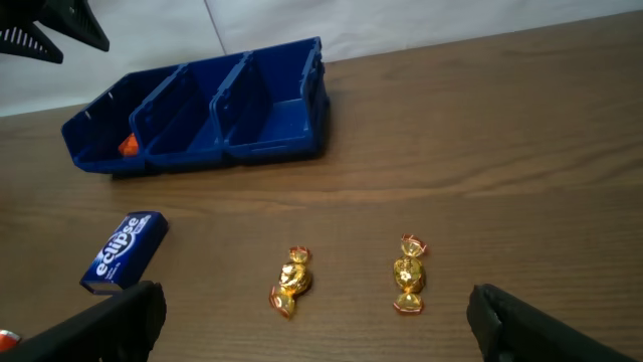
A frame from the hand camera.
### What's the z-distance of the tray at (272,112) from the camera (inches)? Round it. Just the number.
18

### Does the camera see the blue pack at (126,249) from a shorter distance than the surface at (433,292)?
no

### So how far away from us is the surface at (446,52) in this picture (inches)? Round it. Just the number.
20

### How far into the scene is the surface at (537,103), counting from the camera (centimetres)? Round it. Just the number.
36

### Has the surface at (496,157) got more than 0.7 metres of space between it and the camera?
no

